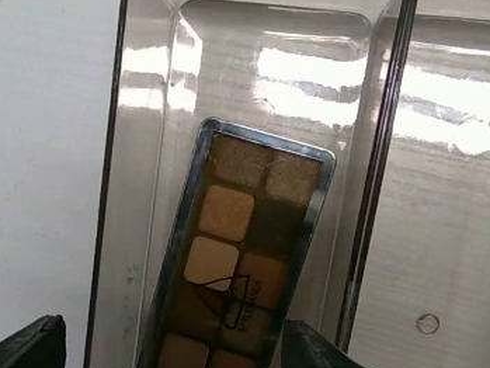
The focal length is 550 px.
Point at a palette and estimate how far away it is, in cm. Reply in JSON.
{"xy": [254, 186], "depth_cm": 21.1}
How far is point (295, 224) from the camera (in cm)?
21.0
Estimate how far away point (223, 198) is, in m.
0.213
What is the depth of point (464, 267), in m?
0.210
